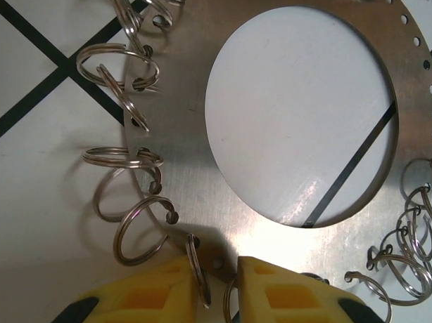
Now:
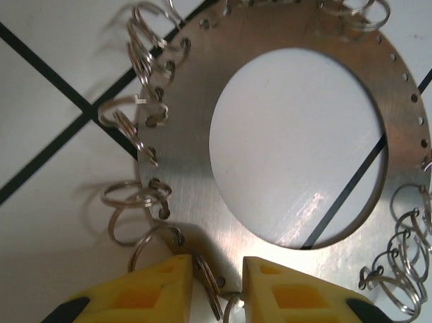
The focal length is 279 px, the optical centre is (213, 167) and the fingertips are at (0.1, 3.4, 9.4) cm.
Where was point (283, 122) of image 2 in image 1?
[285, 88]
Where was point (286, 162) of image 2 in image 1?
[287, 132]
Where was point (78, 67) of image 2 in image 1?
[53, 18]
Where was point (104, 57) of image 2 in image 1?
[82, 10]
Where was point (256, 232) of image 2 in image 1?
[255, 207]
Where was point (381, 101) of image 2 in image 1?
[392, 67]
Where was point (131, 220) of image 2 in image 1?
[120, 193]
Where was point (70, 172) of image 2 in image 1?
[46, 134]
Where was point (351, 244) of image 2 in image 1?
[359, 222]
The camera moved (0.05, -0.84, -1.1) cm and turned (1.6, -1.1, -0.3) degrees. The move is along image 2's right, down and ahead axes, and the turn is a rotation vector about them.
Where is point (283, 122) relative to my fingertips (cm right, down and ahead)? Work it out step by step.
Match in image 1: (285, 88)
Lens distortion: small
With the camera's turn undone = (285, 88) rotated by (-1.6, 1.1, 0.3) degrees = (291, 96)
Parallax in y = 96 - 122 = -26 px
Pixels from centre = 96 - 167 = -71 px
Depth = (focal length · move down - pixels from centre · move ahead) / parallax = (279 · (-0.84) - (-71) · (-1.1)) / (-26) = (-234.36 - 78.1) / (-26) = -312.46 / (-26) = 12.0 cm
Right of the camera = (x - centre x) · depth / focal length = (283 - 213) · 12.0 / 279 = 3.0 cm
Down from the camera = (y - centre y) · depth / focal length = (122 - 167) · 12.0 / 279 = -1.9 cm
From the fingertips = (right, down, depth) - fingertips = (3.0, -1.9, 12.0) - (0.1, 3.4, 9.4) = (2.9, -5.3, 2.6) cm
If I closed now, would that point be between the fingertips? no
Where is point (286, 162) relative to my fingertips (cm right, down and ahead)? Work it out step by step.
Match in image 1: (287, 132)
Lens distortion: small
With the camera's turn undone = (287, 132) rotated by (-1.6, 1.1, 0.3) degrees = (293, 140)
Parallax in y = 140 - 162 = -22 px
Pixels from centre = 140 - 167 = -27 px
Depth = (focal length · move down - pixels from centre · move ahead) / parallax = (279 · (-0.84) - (-27) · (-1.1)) / (-22) = (-234.36 - 29.7) / (-22) = -264.06 / (-22) = 12.0 cm
Right of the camera = (x - centre x) · depth / focal length = (286 - 213) · 12.0 / 279 = 3.1 cm
Down from the camera = (y - centre y) · depth / focal length = (162 - 167) · 12.0 / 279 = -0.2 cm
From the fingertips = (right, down, depth) - fingertips = (3.1, -0.2, 12.0) - (0.1, 3.4, 9.4) = (3.0, -3.6, 2.6) cm
If I closed now, would that point be between the fingertips? no
